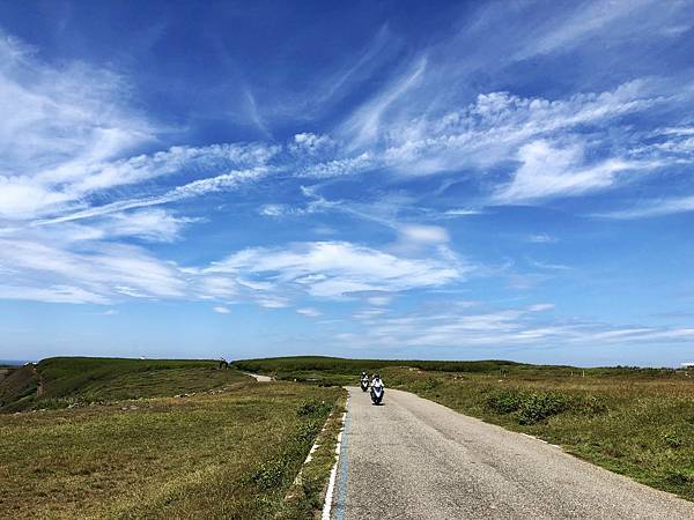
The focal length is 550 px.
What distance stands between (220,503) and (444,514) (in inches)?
185

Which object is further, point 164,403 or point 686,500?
point 164,403

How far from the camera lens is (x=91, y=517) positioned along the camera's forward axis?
12.8 meters

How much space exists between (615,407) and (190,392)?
52.9 m

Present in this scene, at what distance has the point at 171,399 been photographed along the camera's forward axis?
157 ft

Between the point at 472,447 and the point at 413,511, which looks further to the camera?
the point at 472,447

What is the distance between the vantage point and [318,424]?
25.7 m

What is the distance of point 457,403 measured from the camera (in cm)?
3859

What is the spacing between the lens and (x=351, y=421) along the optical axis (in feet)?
89.1

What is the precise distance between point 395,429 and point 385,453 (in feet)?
21.7

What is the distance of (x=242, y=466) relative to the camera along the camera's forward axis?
1631 centimetres

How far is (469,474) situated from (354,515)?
4738 millimetres

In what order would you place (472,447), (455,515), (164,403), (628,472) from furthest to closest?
(164,403)
(472,447)
(628,472)
(455,515)

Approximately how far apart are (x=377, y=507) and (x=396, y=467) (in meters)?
4.38

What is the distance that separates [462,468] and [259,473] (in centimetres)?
526

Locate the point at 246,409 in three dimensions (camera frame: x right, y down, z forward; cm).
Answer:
(-674, 1010, 3741)

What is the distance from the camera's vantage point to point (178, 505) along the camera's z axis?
1216cm

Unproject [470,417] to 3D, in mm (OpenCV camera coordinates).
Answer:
(6576, 8428, 29625)

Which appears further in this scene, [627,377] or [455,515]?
[627,377]

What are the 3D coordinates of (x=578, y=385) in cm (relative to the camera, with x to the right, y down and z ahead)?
(2091, 1131, 5003)

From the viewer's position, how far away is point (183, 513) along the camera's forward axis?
11242 millimetres

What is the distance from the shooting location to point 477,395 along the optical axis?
39.1m

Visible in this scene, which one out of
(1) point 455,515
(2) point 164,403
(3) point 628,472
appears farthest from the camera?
(2) point 164,403
